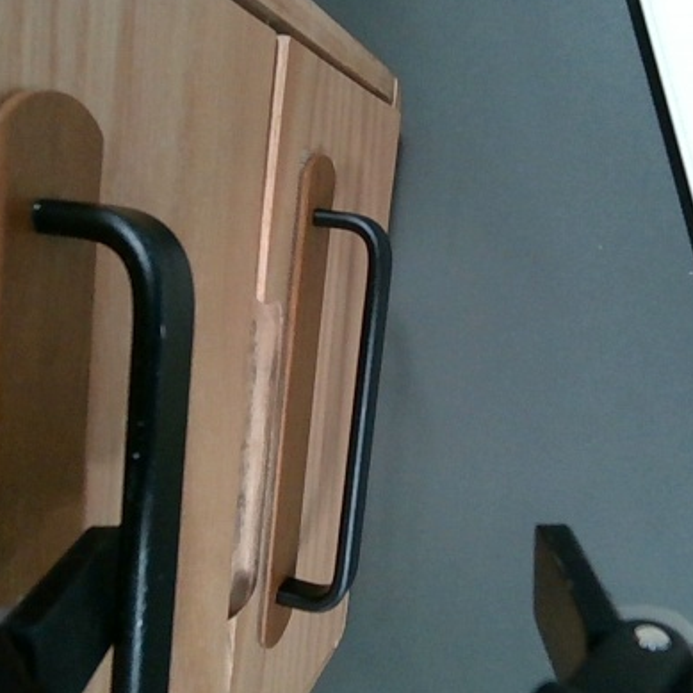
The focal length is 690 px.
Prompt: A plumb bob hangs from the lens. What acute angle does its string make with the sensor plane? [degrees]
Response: 68 degrees

